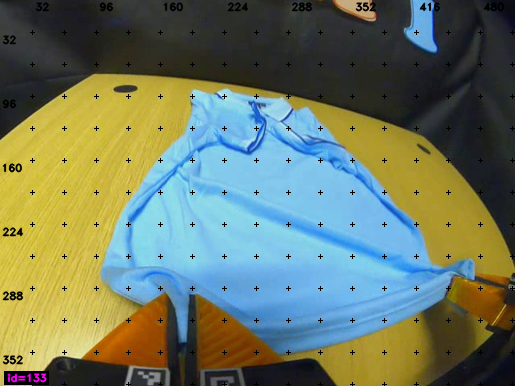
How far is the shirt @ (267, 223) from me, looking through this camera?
255 millimetres.
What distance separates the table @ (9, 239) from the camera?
153 millimetres.
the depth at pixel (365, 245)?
256 millimetres.
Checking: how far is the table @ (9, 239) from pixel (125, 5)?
609 millimetres.
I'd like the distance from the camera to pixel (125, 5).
389 millimetres.
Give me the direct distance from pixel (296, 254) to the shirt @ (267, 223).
45 millimetres.
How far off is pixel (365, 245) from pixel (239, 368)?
220 millimetres.
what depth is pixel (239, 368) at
72 millimetres.
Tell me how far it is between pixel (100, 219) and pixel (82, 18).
594 millimetres.
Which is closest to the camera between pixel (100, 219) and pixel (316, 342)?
Pixel (316, 342).
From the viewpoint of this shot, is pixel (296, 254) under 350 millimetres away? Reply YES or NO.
YES.
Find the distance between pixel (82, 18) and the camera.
375 millimetres.
